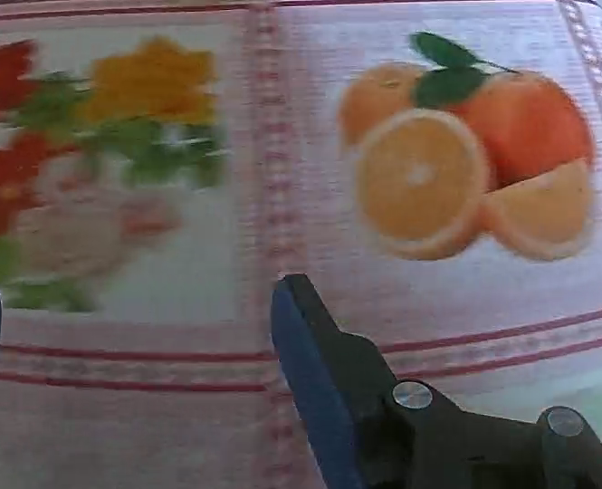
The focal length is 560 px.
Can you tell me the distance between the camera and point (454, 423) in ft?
0.271

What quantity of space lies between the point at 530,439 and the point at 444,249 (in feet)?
0.259

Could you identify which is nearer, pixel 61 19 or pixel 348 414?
pixel 348 414

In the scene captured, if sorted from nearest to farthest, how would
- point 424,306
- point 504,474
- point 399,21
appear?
point 504,474
point 424,306
point 399,21

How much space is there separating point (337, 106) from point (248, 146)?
3.1cm

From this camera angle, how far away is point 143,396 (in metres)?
0.136

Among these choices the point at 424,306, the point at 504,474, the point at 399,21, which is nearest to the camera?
the point at 504,474

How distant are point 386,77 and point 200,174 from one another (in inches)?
2.68

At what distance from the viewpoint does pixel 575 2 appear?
0.191 meters

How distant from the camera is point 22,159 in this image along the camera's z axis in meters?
0.150

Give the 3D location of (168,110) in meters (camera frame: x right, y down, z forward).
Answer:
(-0.040, -0.041, 0.163)

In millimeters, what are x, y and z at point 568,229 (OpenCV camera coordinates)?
(85, -1, 162)

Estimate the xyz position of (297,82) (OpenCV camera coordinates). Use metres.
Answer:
(0.000, -0.050, 0.171)

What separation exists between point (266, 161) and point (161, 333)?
0.188 ft

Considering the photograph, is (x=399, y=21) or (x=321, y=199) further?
(x=399, y=21)

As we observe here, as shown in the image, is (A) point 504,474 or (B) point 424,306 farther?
(B) point 424,306

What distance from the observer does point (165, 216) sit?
0.152 m

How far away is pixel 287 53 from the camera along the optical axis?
174 millimetres

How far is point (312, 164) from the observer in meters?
0.162

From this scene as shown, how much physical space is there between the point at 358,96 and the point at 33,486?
14.6 cm

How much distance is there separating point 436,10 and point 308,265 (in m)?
0.104

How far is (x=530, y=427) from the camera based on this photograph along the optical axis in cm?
8.8

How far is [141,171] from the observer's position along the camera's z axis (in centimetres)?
15.5
